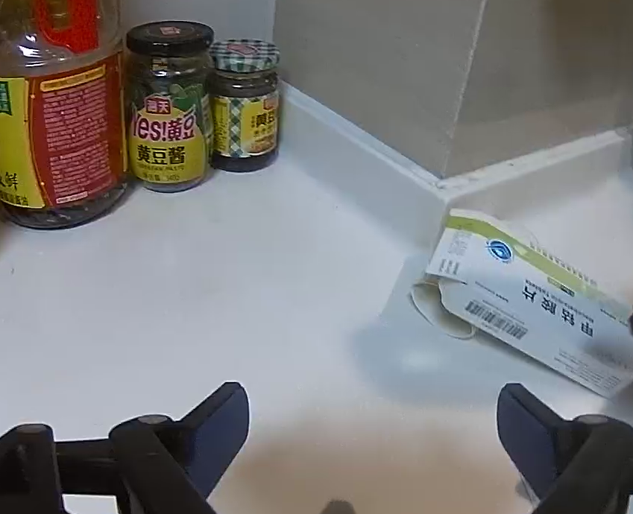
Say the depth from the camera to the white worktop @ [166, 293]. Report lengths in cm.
approx. 34.1 centimetres
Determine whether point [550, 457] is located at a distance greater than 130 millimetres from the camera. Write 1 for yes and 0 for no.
0
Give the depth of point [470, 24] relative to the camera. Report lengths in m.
approx. 0.308 metres
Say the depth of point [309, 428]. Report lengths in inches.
approx. 10.7 inches
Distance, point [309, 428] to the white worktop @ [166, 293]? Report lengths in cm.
approx. 13.0 centimetres
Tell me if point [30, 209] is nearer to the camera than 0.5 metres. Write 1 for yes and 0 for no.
1
